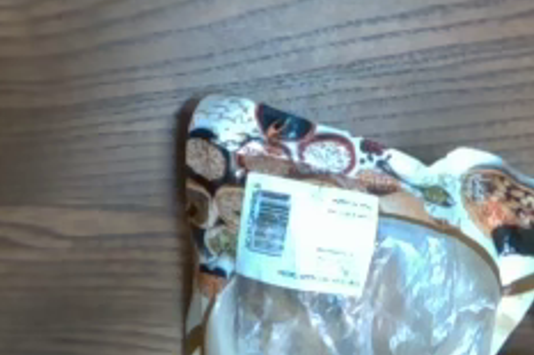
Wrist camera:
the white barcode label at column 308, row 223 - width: 4.8 centimeters
